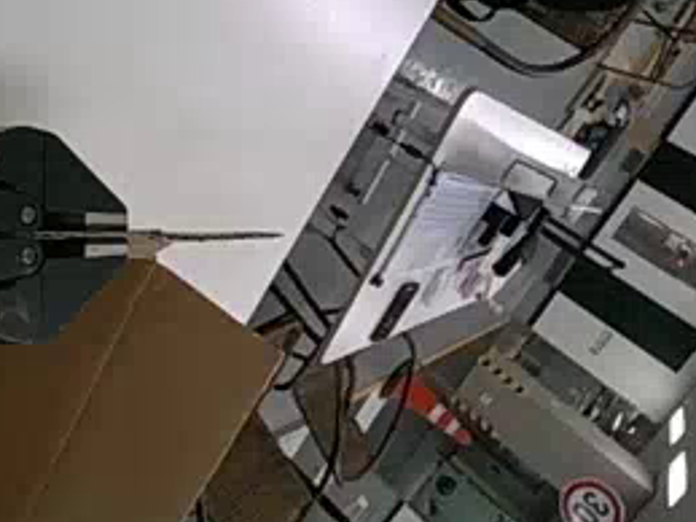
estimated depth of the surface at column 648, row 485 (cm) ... 696
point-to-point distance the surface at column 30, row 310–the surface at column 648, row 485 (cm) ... 820
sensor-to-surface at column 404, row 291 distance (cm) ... 125
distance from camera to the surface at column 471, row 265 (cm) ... 151
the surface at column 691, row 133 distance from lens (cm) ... 823
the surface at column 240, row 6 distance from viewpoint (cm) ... 35
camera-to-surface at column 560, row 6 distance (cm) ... 103
